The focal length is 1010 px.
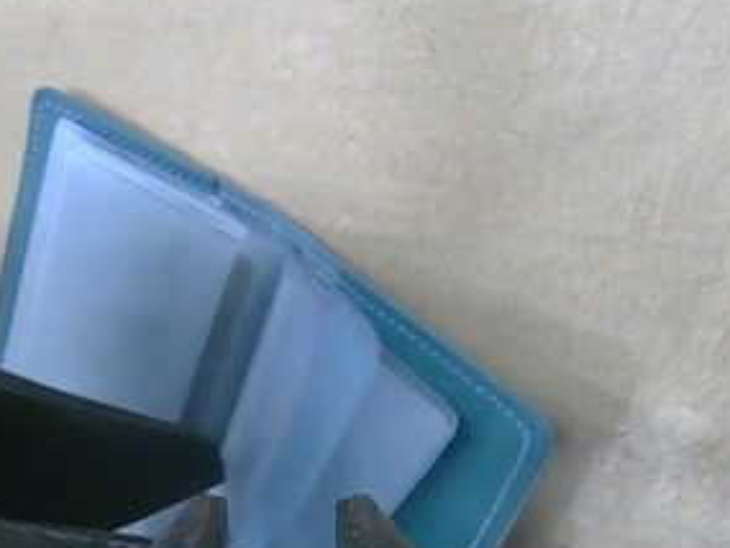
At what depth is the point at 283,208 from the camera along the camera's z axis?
226mm

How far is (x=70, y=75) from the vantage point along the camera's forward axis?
0.832 feet

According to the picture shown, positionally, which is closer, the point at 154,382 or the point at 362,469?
the point at 362,469

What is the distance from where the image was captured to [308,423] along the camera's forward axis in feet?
0.700

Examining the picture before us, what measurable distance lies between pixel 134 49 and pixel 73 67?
0.021m

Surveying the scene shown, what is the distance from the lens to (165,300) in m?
0.227

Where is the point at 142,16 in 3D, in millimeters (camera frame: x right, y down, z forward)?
(-52, -59, 239)

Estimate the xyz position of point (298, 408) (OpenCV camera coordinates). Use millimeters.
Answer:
(-15, 29, 216)

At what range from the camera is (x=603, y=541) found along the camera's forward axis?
0.648 ft

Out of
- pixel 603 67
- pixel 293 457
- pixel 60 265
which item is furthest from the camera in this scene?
pixel 60 265

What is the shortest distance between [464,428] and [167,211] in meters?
0.081

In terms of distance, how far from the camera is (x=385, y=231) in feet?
0.701

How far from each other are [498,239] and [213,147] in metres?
0.072

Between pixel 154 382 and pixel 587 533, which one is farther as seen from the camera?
pixel 154 382

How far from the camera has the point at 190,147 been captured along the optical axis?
0.778 ft

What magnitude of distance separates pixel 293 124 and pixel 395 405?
6.6 centimetres

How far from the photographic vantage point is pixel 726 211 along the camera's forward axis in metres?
0.179

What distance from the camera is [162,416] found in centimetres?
23.4

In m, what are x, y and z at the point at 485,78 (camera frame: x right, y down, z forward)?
(0.022, -0.036, 0.198)

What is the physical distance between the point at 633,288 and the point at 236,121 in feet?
0.312

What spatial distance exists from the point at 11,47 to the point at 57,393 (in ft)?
0.348

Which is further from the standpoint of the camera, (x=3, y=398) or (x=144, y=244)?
(x=144, y=244)

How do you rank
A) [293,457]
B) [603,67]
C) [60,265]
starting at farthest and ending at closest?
[60,265] > [293,457] > [603,67]
